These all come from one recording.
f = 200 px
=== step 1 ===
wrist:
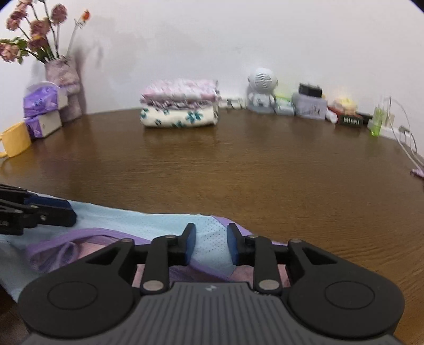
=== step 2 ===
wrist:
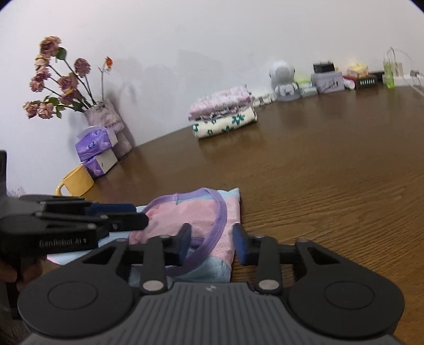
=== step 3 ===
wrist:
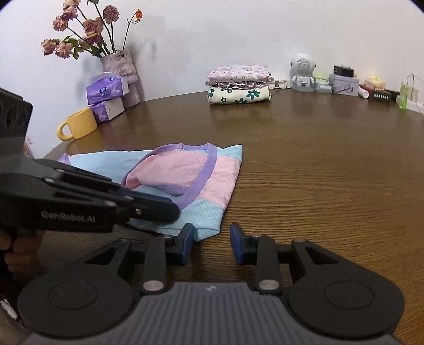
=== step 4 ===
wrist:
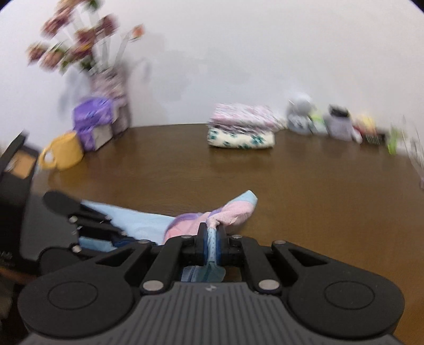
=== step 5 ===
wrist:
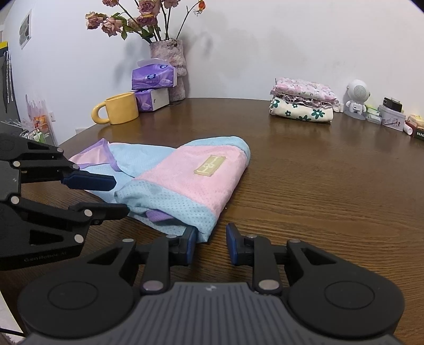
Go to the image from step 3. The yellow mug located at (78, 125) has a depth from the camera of 50.5 cm.
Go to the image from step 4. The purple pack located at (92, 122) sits 49.5 cm from the camera.
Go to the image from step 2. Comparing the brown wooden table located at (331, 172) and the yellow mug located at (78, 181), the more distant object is the yellow mug.
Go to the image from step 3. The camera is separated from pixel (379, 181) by 18.6 cm.
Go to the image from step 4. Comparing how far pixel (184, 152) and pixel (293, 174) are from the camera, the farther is pixel (184, 152).
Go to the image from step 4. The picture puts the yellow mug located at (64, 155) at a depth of 43.6 cm.
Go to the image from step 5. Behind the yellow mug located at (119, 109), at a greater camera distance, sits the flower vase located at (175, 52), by 9.9 cm.
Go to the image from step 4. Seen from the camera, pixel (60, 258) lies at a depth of 11.6 cm.
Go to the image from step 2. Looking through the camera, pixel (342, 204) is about 17.3 cm away.
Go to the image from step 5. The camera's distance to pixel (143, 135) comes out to 40.8 cm.
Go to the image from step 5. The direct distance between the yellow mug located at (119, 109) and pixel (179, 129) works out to 22.2 cm.
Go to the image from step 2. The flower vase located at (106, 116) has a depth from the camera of 65.1 cm.
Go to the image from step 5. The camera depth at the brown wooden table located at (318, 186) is 22.5 cm.
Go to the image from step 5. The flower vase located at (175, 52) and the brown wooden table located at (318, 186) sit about 64.2 cm from each other.
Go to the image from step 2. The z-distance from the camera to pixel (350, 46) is 47.0 cm.
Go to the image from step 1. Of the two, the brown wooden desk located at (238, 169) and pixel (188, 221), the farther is the brown wooden desk located at (238, 169).
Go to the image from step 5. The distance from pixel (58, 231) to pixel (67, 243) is 1.1 cm.
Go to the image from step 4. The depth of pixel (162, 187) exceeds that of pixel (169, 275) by 30.1 cm.
